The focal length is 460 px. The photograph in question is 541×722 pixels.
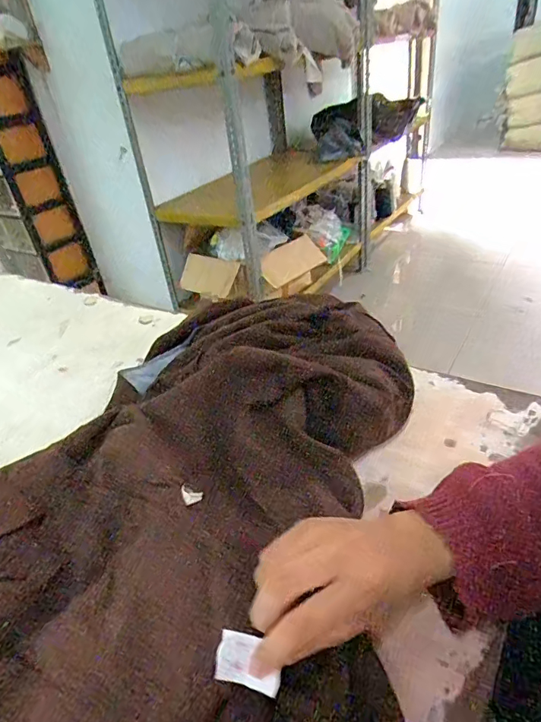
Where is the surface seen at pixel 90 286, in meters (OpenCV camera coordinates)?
(-0.870, -0.361, 2.197)

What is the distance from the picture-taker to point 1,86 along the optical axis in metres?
1.772

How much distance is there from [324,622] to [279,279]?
1589 millimetres

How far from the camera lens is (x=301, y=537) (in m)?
0.278

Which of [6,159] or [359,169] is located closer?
[6,159]

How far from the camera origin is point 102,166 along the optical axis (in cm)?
185.5

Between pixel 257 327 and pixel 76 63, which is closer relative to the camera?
pixel 257 327

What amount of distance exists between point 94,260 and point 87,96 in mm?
709

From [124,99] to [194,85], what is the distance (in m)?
0.336

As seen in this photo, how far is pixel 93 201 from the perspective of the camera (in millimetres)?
1992

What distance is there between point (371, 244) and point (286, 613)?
8.737 feet

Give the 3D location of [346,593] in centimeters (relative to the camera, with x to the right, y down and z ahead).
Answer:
(4.1, 12.4, 24.4)

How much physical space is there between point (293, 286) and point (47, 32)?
1223mm

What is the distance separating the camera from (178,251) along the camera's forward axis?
179.4cm

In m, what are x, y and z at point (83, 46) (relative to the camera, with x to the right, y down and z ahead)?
(-0.621, -1.045, 1.517)

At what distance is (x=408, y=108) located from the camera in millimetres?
2470

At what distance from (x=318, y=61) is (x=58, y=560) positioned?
1.873 metres

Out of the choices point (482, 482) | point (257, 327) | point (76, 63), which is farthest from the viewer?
point (76, 63)

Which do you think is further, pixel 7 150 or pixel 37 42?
pixel 7 150

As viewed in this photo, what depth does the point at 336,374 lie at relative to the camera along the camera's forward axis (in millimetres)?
417

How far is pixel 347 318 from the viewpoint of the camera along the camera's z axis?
48.6cm

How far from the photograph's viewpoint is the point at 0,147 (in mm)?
1853

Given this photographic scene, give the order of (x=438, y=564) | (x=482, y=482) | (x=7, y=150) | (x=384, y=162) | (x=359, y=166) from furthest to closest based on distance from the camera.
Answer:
(x=384, y=162), (x=359, y=166), (x=7, y=150), (x=482, y=482), (x=438, y=564)
